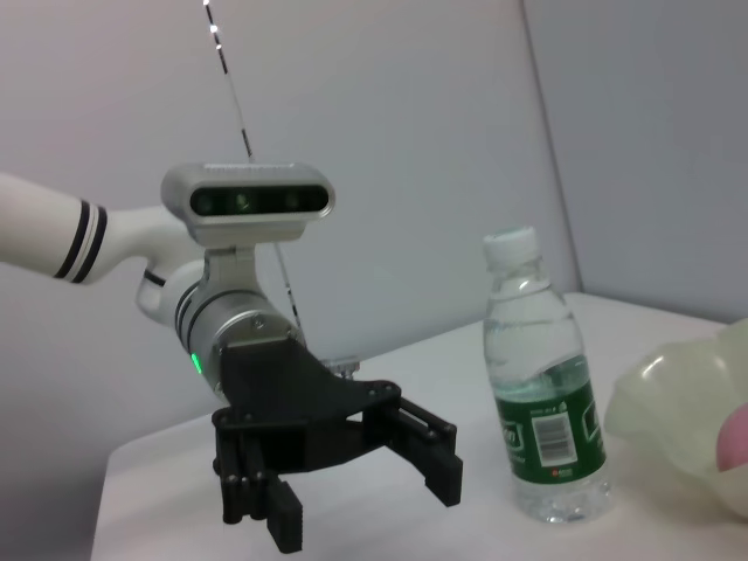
1. What's the grasp width for the bottle? Roughly is fine.
0.06 m
2. how far away is the bottle from the camera in this shot
Roughly is fine.
0.41 m
3. how long is the thing, the bottle
Roughly is fine.
0.18 m
